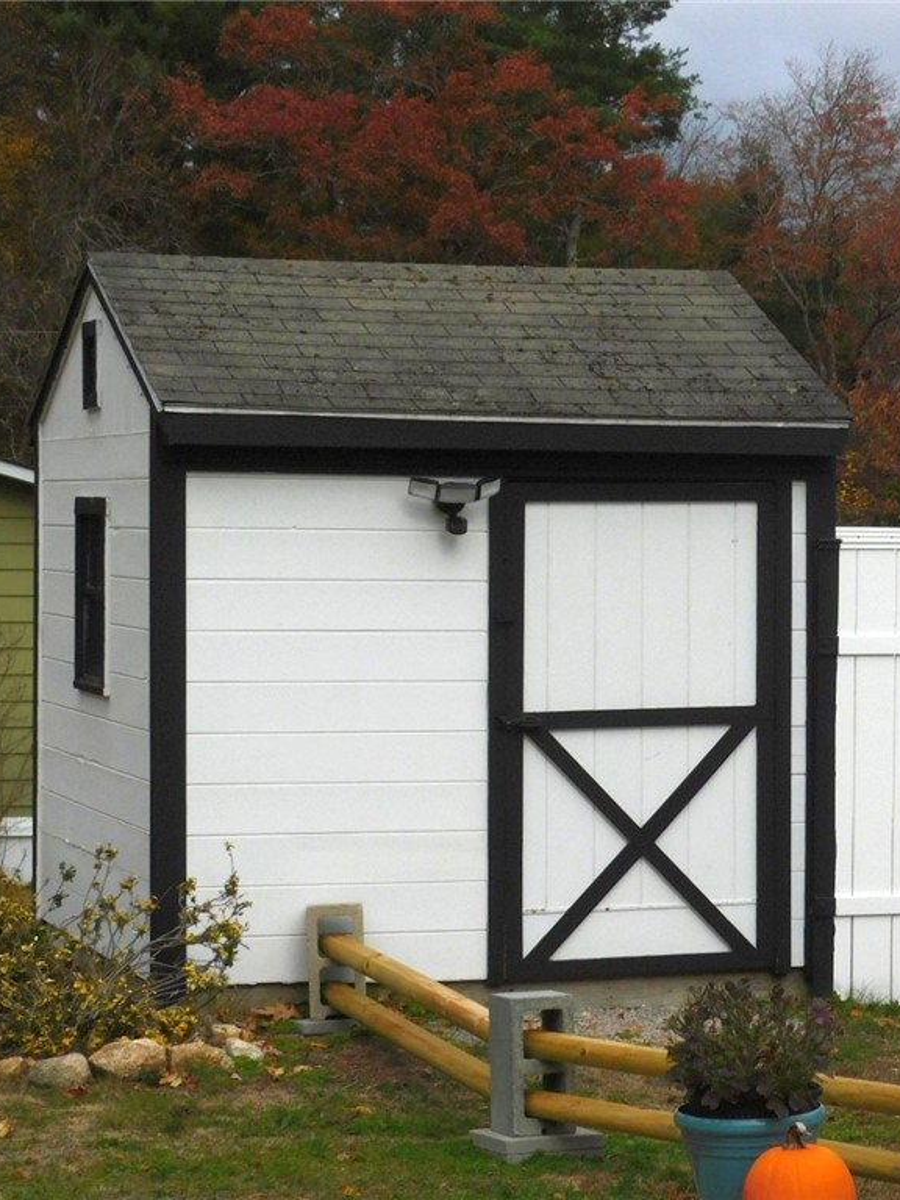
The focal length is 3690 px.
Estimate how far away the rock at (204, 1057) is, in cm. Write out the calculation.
Endpoints: (169, 1063), (232, 1061)
Real size ≈ 20.6 cm
Size in the image = sqrt((232 - 169)^2 + (1063 - 1061)^2) = 63 px
Distance = focal length * real size / size in the image = 3690 * 20.6 / 63 = 1206.6 cm
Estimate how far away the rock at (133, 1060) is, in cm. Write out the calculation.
Endpoints: (88, 1060), (168, 1057)
Real size ≈ 25.6 cm
Size in the image = sqrt((168 - 88)^2 + (1060 - 1057)^2) = 80 px
Distance = focal length * real size / size in the image = 3690 * 25.6 / 80 = 1180.8 cm
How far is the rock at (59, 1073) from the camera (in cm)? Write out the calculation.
Endpoints: (27, 1080), (90, 1066)
Real size ≈ 20.4 cm
Size in the image = sqrt((90 - 27)^2 + (1080 - 1066)^2) = 65 px
Distance = focal length * real size / size in the image = 3690 * 20.4 / 65 = 1158.1 cm
